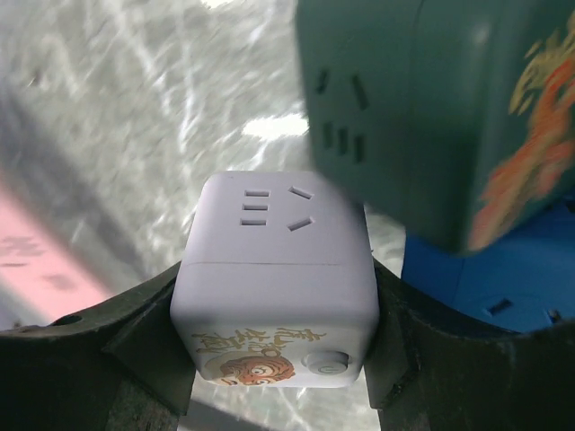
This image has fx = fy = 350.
For the blue cube socket to stay on its side of the gripper but get farther away, must it move right or left in the camera's view?
right
Looking from the camera, where would a wedge on the white cube outlet stop it from drifting sideways into the blue cube socket, left or right?
right
